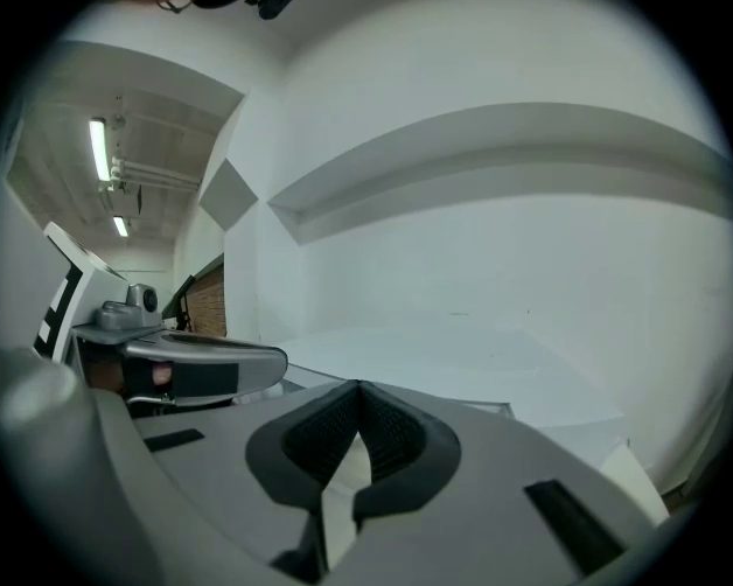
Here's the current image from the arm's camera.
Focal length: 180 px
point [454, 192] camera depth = 41.1 centimetres
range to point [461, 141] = 34.0 centimetres
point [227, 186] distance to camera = 52.3 centimetres
